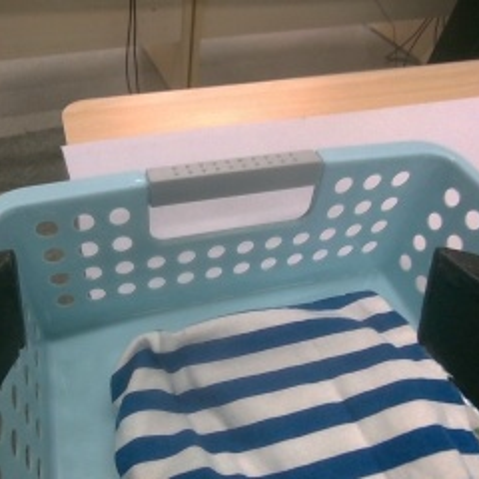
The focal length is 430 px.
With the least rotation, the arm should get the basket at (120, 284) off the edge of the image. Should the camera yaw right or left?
right
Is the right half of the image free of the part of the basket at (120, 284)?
yes
